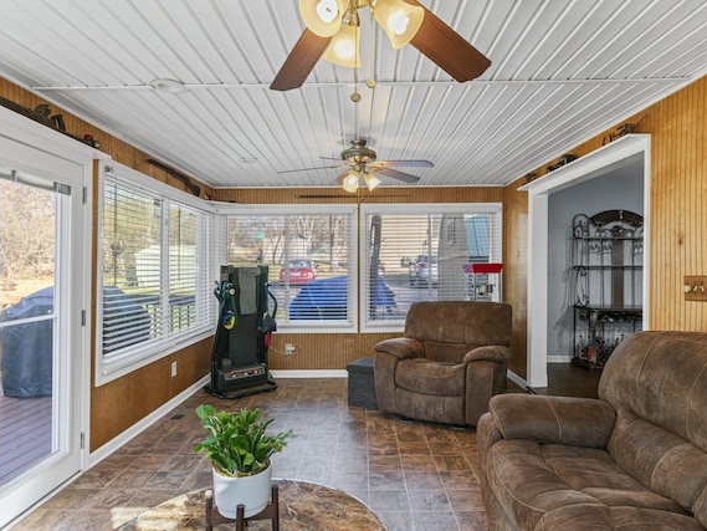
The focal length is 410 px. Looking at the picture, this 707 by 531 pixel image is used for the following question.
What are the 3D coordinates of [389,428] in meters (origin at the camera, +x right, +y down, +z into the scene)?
(0.33, 1.46, 3.70)

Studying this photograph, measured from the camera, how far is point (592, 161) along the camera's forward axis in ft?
10.8

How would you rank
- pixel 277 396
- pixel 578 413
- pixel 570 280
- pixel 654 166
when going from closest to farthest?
pixel 578 413 < pixel 654 166 < pixel 277 396 < pixel 570 280

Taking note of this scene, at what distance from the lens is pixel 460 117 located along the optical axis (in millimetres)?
2982

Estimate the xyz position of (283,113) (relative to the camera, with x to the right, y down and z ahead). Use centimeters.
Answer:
(-48, -106, 292)

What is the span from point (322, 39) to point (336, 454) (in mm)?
2879

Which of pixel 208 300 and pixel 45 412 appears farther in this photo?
pixel 208 300

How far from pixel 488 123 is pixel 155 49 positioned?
2250 millimetres

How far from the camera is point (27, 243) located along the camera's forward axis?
2.53 meters

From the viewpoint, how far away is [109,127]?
322 cm

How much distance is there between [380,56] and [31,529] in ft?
10.3

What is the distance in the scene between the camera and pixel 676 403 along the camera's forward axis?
181 centimetres

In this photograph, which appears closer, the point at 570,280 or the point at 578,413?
the point at 578,413

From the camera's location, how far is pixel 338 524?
149cm

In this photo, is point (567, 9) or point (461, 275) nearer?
point (567, 9)

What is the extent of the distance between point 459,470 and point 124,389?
2.70 meters

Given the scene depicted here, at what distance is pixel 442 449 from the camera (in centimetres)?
326

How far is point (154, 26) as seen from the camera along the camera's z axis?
1861mm

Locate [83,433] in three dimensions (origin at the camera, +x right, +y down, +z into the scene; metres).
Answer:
(-1.87, 1.17, 2.95)

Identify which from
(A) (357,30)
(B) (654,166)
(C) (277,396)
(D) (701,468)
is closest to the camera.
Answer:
(A) (357,30)

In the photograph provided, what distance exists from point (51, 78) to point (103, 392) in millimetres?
2156

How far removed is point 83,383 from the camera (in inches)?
115

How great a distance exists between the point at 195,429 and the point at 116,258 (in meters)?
1.63
